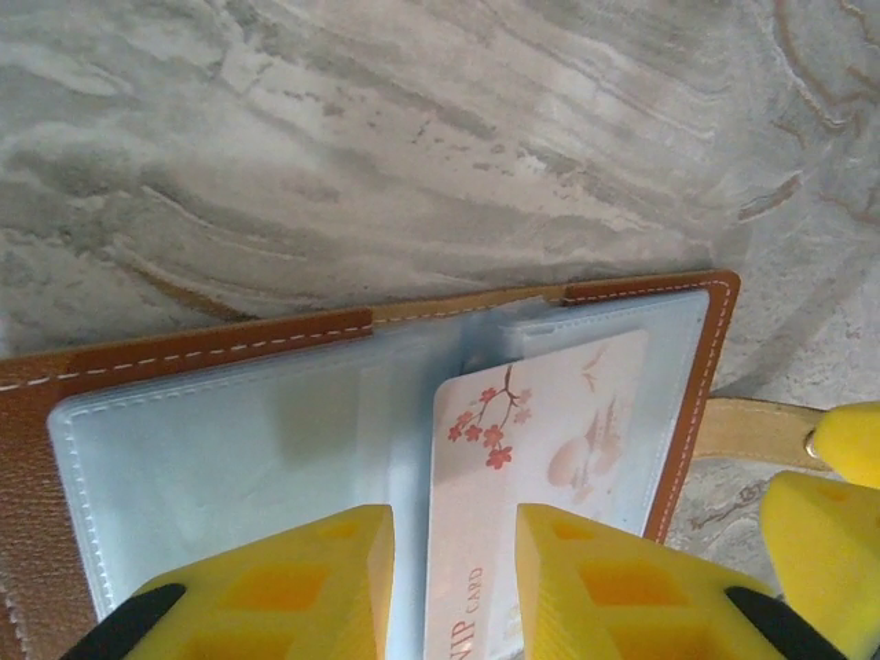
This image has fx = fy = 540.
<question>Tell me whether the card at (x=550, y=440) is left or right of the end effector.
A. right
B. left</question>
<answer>A</answer>
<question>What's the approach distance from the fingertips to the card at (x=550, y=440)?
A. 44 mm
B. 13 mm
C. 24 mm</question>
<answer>C</answer>
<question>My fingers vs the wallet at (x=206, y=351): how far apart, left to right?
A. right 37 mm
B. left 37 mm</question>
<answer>B</answer>
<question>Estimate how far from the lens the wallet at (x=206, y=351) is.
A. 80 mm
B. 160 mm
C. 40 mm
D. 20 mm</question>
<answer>A</answer>
